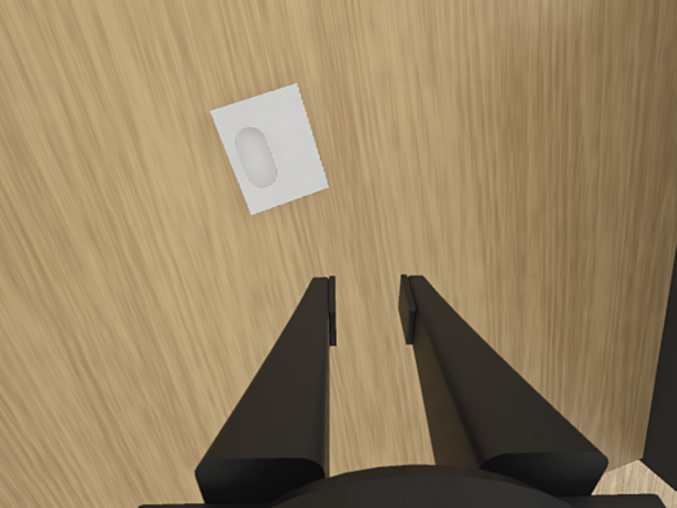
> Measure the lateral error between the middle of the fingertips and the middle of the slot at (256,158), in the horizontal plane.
0.7 inches
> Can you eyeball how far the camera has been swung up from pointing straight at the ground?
24 deg
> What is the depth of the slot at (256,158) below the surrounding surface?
0.2 inches
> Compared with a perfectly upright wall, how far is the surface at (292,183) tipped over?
90 deg
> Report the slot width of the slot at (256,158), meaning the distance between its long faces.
1.2 inches
